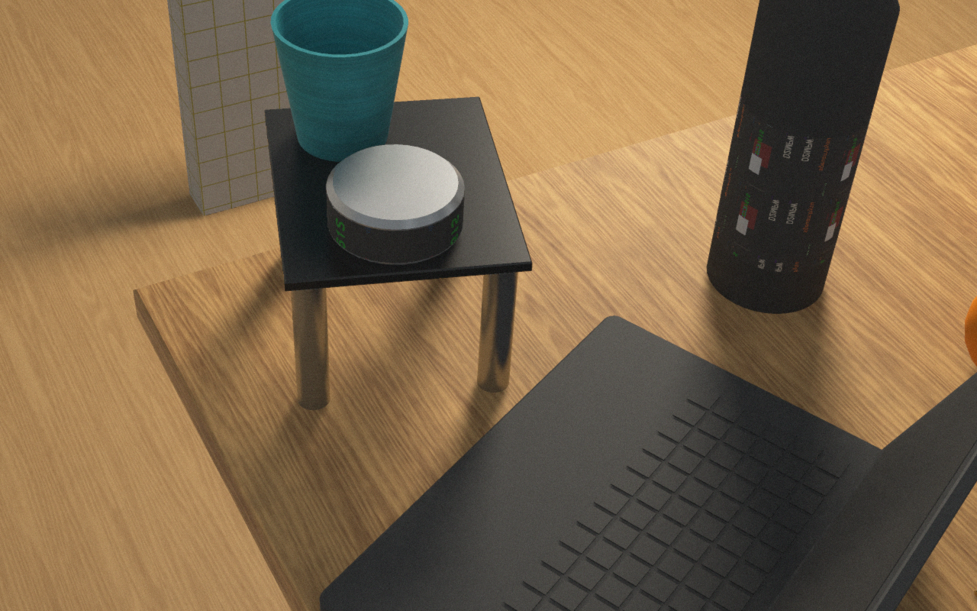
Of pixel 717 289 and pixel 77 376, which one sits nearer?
pixel 717 289

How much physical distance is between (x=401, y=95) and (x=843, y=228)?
1.60 m

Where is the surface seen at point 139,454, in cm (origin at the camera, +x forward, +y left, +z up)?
(192.0, 47.7, -20.3)

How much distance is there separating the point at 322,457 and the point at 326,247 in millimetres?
136

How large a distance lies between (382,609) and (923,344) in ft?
1.47

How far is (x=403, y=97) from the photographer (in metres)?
2.60

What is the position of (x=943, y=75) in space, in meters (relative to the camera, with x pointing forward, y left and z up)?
(1.278, -0.414, 0.209)

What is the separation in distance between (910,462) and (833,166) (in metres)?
0.24

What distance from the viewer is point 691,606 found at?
0.81 m

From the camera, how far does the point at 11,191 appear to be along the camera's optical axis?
7.664 feet

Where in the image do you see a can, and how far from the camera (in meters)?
(394, 204), 0.845 meters

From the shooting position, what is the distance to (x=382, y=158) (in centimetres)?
87.9

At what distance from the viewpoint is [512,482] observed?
0.87 metres

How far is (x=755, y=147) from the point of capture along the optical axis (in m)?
0.94

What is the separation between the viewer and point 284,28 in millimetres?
913

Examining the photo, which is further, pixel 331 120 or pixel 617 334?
pixel 617 334

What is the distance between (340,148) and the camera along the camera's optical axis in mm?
924

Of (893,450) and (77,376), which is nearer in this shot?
(893,450)
